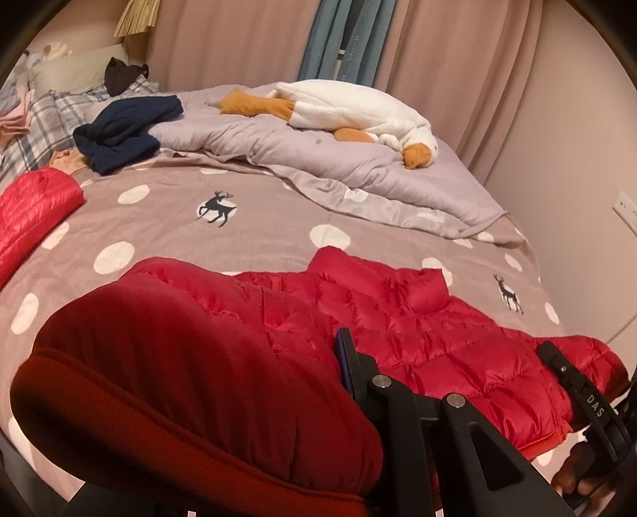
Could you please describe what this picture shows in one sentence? A black gripper holds a red quilted puffer garment over a bed with dotted, deer-patterned bedding, where a white and orange plush toy and some clothes are lying.
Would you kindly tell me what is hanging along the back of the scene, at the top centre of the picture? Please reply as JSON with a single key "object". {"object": "curtains"}
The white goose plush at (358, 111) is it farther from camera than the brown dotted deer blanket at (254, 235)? yes
